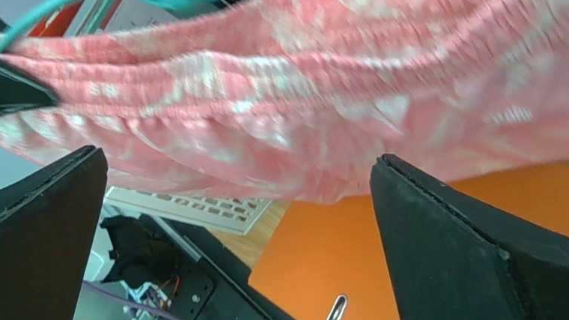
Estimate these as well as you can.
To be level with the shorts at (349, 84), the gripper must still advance 6.8 centimetres.
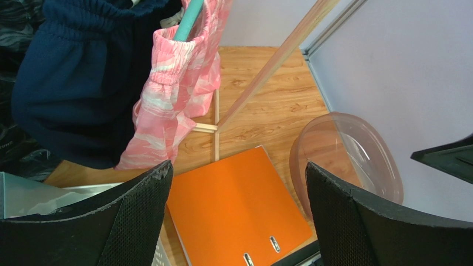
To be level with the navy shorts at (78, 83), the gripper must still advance 10.2 centimetres.
